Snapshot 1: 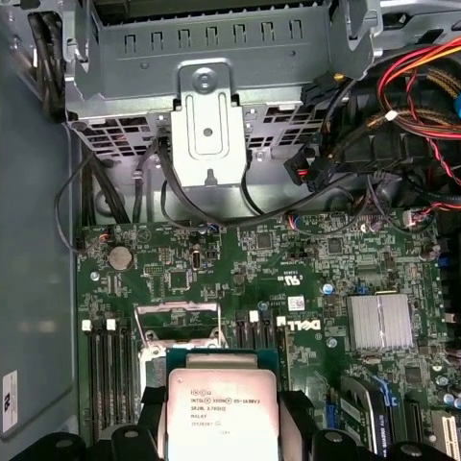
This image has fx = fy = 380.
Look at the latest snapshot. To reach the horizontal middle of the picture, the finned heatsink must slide left.
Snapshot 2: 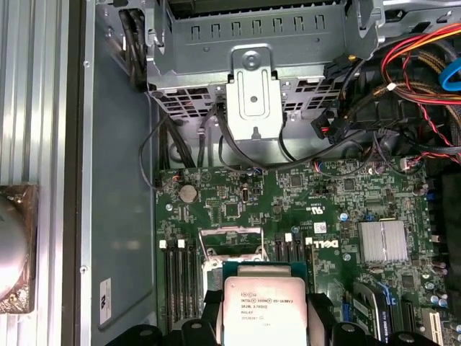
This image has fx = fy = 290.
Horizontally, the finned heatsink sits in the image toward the right.
